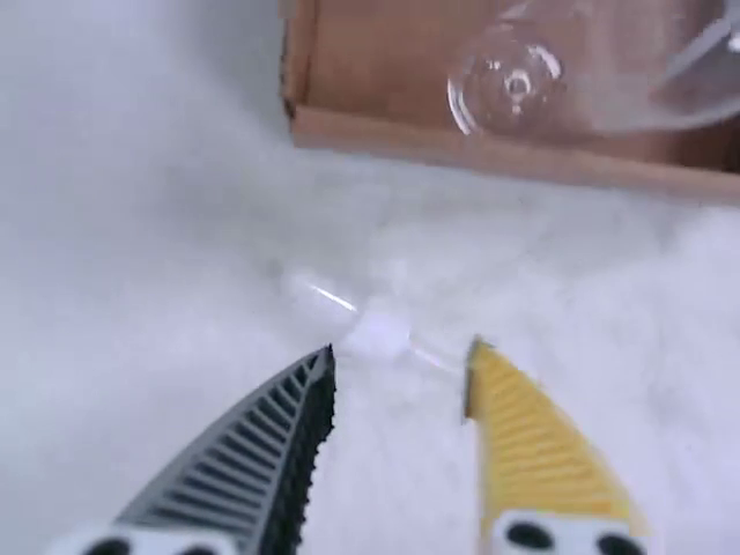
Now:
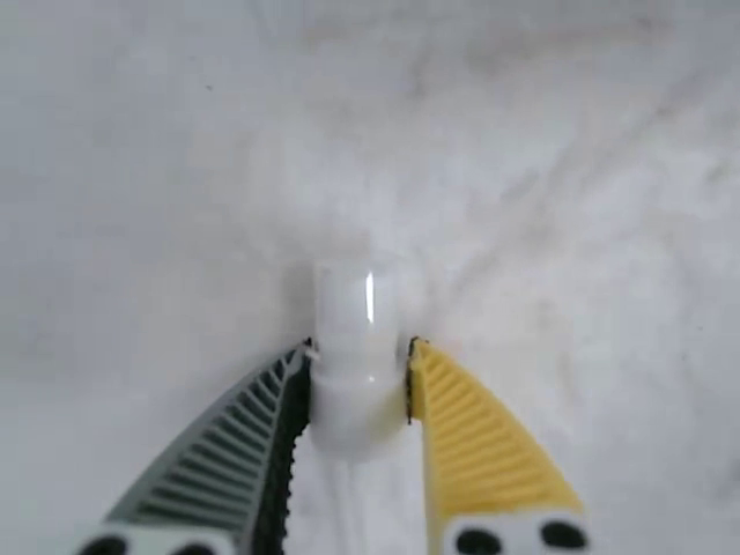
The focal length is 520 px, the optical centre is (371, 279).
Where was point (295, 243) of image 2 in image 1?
[288, 309]
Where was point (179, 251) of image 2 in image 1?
[203, 303]
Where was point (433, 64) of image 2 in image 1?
[400, 205]
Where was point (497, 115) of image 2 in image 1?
[438, 243]
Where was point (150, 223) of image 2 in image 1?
[186, 281]
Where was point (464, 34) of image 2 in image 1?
[422, 189]
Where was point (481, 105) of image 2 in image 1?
[428, 235]
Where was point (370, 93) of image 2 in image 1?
[356, 216]
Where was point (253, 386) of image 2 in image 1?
on the gripper
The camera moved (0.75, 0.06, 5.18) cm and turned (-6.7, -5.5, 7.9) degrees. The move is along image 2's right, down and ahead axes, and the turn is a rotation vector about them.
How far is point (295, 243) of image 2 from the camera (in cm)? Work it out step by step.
Match in image 1: (288, 309)
Lens distortion: small
Without the rotation = (288, 309) rotated by (6.7, 5.5, -7.9) degrees = (339, 256)
Shift in x = 339 - 295 = 44 px
Pixels from centre = 339 - 371 = -32 px
Depth = (focal length × move right - pixels from centre × move ahead) / shift = (520 × 0.75 - (-32) × 5.18) / 44 = (390 - (-165.76)) / 44 = 555.76 / 44 = 12.6 cm
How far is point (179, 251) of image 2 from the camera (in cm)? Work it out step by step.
Match in image 1: (203, 303)
Lens distortion: small
Without the rotation = (203, 303) rotated by (6.7, 5.5, -7.9) degrees = (257, 261)
Shift in x = 257 - 179 = 78 px
Pixels from centre = 257 - 371 = -114 px
Depth = (focal length × move right - pixels from centre × move ahead) / shift = (520 × 0.75 - (-114) × 5.18) / 78 = (390 - (-590.52)) / 78 = 980.52 / 78 = 12.6 cm
